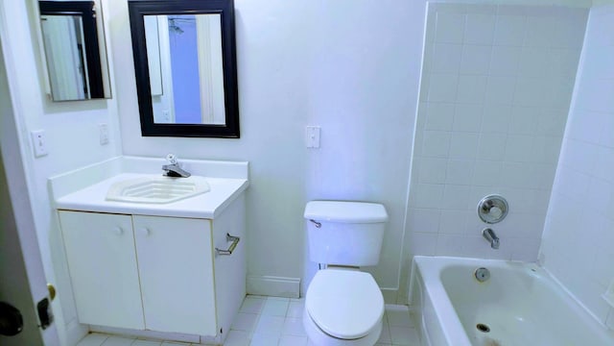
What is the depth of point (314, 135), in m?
1.884
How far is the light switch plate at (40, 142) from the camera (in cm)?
148.0
